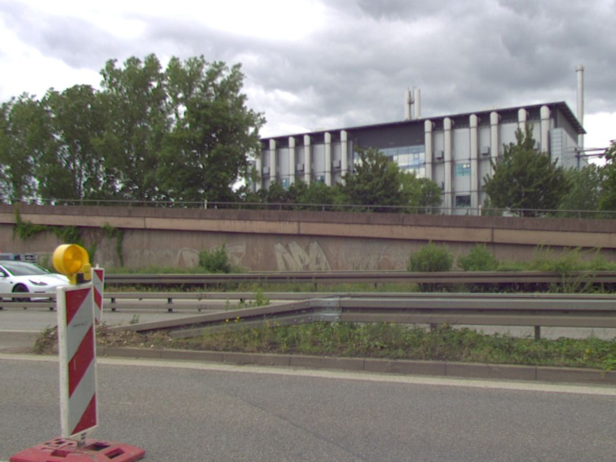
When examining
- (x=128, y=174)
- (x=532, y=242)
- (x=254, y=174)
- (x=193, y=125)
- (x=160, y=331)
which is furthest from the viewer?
(x=128, y=174)

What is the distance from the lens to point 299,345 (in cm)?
817

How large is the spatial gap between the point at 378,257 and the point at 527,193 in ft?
42.8

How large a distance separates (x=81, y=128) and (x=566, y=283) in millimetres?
59776

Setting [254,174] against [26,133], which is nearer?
[254,174]

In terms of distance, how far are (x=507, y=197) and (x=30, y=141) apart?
4279 centimetres

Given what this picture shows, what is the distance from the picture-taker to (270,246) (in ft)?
111

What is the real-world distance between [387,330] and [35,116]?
194ft

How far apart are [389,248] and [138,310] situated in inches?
580

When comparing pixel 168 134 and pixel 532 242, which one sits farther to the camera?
pixel 168 134

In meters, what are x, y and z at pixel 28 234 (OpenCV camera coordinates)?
(-17.84, 0.25, 40.67)

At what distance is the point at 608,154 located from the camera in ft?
141

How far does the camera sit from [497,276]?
17.0 m

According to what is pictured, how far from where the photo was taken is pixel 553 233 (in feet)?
89.5

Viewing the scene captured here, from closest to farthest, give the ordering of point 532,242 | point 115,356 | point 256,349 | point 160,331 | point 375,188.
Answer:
point 256,349 → point 115,356 → point 160,331 → point 532,242 → point 375,188

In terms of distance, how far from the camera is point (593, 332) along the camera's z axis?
6864mm

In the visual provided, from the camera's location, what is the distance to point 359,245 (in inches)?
1246

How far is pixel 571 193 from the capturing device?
3899 cm

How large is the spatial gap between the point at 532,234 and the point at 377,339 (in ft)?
71.6

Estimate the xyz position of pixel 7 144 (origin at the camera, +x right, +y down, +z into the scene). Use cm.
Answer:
(-2765, -774, 5916)

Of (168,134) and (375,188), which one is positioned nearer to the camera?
(375,188)

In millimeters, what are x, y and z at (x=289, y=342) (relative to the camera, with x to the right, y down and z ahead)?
(-246, 1487, 8440)

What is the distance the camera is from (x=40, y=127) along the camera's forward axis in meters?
59.0
